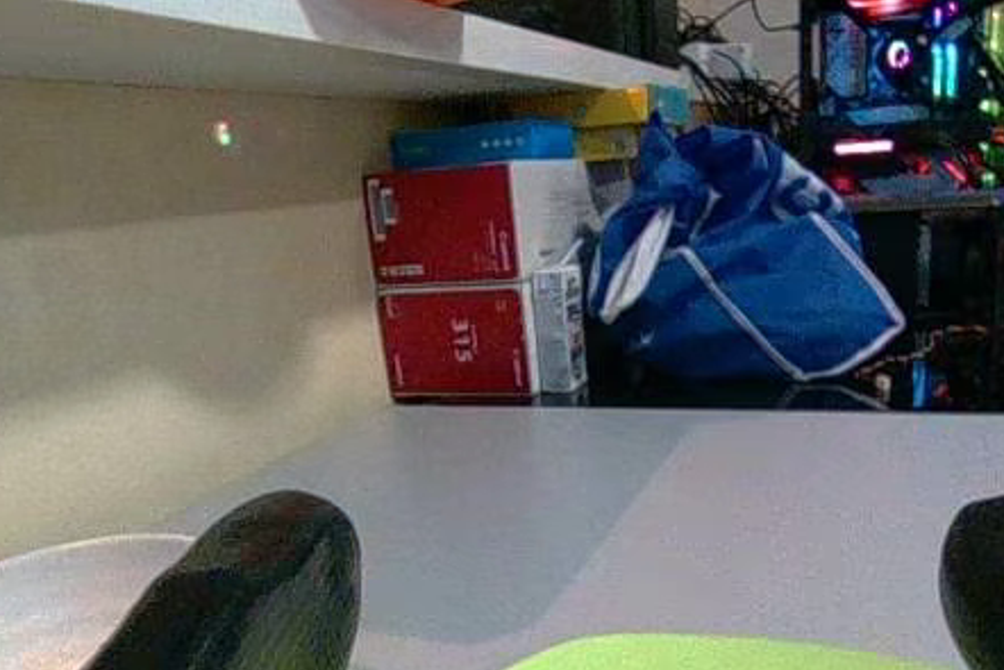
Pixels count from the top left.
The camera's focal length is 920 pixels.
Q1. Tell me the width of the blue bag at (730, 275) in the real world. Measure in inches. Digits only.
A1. 8.9

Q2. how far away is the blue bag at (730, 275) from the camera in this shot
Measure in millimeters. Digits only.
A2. 779

